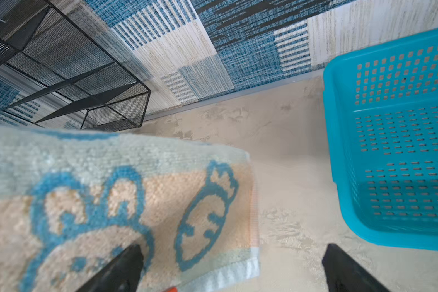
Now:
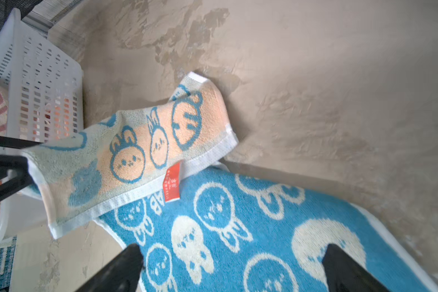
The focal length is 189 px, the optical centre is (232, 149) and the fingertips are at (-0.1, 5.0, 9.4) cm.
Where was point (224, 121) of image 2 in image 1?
[252, 231]
